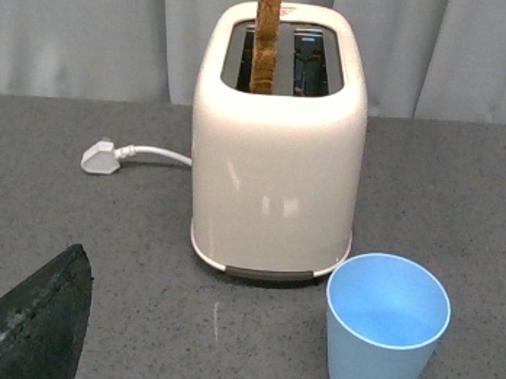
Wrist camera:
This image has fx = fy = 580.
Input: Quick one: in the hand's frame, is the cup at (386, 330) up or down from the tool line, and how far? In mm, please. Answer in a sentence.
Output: The up/down offset of the cup at (386, 330) from the tool axis, in the end effector's frame, is 244 mm down.
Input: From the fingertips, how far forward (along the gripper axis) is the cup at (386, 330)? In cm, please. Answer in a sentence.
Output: The axial distance from the jaws to the cup at (386, 330) is 21.8 cm.
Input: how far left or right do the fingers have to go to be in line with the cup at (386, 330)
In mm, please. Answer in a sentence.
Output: The side offset from the fingertips to the cup at (386, 330) works out to 70 mm to the right.
